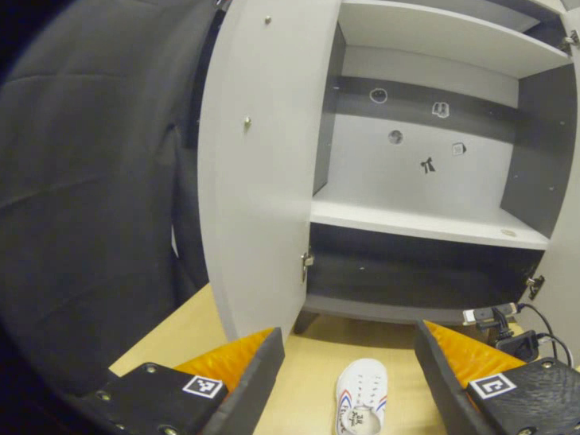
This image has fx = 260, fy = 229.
Question: Depth to the shoe cabinet seen at (429,223), please. Answer in meters. Round it. Leave out the unit.
Answer: 0.42

Question: Depth-wise, point (364,397) or point (346,51): which comes first?
Answer: point (364,397)

Question: Point (236,126) and point (477,181): which one is nearer to the camera?
Answer: point (236,126)

Question: Guess how far point (524,92) is from the lens. Answer in meters. Round it. Leave out the unit.
Answer: 0.35

Question: Camera distance of point (506,141) in meters? Round it. Leave out the unit.
Answer: 0.44

